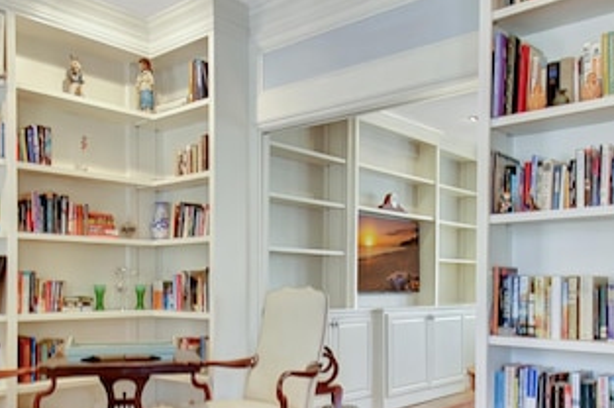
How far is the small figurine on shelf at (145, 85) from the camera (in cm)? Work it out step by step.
Edge pixels: (145, 58), (145, 111)
Real span ≈ 36.1 cm
Span in the image = 111 - 58 = 53 px
Focal length ≈ 610 px
Distance = focal length * real span / span in the image = 610 * 36.1 / 53 = 415.5 cm
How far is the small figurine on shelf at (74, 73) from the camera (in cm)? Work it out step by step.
Edge pixels: (74, 55), (68, 94)
Real span ≈ 24.8 cm
Span in the image = sqrt((74 - 68)^2 + (94 - 55)^2) = 39 px
Distance = focal length * real span / span in the image = 610 * 24.8 / 39 = 387.9 cm
